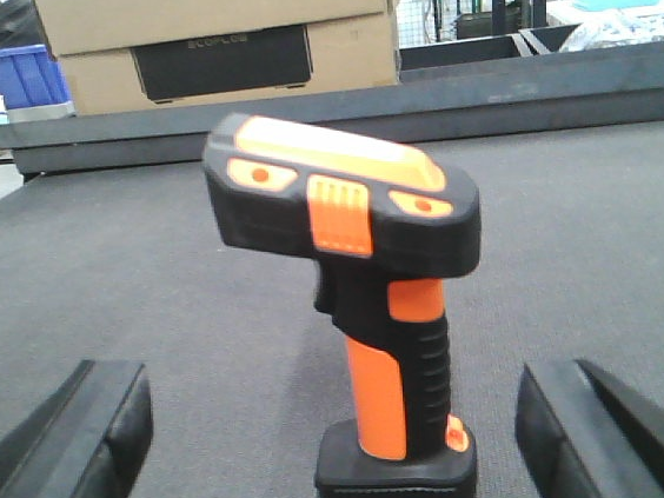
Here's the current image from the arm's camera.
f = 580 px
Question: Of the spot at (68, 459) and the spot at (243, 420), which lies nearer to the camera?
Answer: The spot at (68, 459)

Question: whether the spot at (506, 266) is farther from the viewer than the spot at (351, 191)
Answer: Yes

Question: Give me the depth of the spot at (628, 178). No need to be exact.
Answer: 58 centimeters

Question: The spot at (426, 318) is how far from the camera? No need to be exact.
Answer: 24 centimeters

